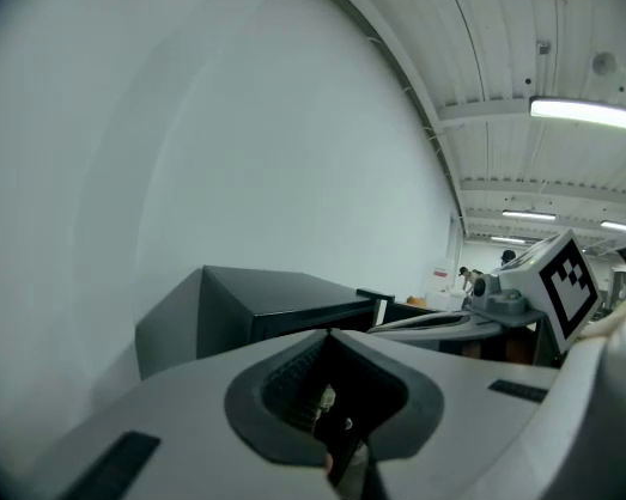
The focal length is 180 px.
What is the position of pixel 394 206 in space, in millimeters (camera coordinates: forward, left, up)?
(1212, -588, 315)

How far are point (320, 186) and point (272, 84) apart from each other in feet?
1.424

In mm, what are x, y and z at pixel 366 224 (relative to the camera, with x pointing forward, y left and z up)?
(1004, -309, 148)

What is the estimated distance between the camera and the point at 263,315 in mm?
234

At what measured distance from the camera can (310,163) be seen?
26.57 inches

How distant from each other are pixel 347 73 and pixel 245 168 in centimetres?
82.9

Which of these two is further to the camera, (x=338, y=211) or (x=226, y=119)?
(x=338, y=211)

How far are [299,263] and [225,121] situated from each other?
1.830ft

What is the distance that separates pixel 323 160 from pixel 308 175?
0.375 ft

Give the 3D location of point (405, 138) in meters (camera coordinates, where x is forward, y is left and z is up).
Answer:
(1.232, -0.754, 0.924)

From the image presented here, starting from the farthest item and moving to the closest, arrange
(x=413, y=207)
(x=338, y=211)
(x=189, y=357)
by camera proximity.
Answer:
(x=413, y=207), (x=338, y=211), (x=189, y=357)

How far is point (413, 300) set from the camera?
1.727m

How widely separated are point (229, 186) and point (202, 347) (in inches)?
18.14

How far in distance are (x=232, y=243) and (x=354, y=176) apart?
2.216ft

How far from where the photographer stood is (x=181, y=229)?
0.424m

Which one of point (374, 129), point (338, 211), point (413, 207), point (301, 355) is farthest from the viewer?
point (413, 207)

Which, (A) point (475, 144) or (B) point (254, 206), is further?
(A) point (475, 144)

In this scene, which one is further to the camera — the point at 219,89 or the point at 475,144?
the point at 475,144

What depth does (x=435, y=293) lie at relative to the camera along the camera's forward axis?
2067 mm

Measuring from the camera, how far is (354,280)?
1004 millimetres

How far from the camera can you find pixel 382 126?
0.991 metres

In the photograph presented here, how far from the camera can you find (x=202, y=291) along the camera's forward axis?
45.0 cm

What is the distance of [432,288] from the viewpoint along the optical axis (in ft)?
6.990
